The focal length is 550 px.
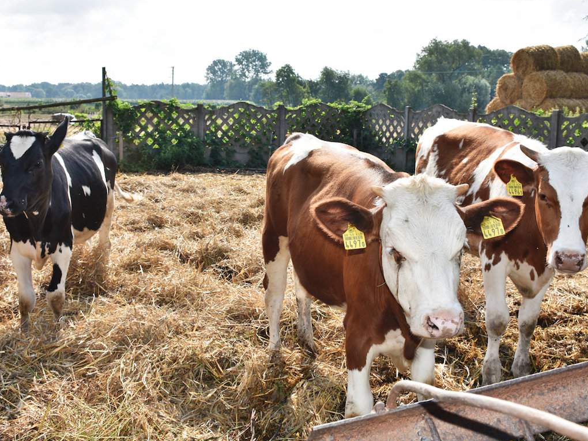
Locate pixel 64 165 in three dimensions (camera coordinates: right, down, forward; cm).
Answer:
(-209, -50, 497)

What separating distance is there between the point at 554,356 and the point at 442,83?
61.9m

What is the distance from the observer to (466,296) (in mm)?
4909

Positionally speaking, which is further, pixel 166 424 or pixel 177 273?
pixel 177 273

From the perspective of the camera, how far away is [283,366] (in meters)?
3.72

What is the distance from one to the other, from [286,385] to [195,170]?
965cm

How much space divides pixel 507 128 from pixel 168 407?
986cm

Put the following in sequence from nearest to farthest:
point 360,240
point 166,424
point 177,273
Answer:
point 360,240 → point 166,424 → point 177,273

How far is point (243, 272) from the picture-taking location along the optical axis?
538 centimetres

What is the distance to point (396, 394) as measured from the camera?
1.87 meters

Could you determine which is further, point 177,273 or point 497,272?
point 177,273

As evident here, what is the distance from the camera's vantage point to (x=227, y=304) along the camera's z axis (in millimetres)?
4503

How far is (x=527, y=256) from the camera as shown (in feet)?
12.2

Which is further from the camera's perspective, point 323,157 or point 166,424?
point 323,157

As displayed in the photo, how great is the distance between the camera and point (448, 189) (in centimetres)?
251

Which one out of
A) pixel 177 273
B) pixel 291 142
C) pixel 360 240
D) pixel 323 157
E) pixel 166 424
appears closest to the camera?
pixel 360 240

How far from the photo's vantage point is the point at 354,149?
3867 mm

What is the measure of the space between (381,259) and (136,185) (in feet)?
25.9

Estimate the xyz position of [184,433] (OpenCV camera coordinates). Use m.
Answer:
(-0.59, 1.14, 2.97)

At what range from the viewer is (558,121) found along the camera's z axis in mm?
10348

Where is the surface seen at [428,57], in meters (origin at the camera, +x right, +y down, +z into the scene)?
(17.72, -21.51, 73.55)

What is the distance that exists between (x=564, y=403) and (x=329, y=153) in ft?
6.95

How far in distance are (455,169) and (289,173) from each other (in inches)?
70.1
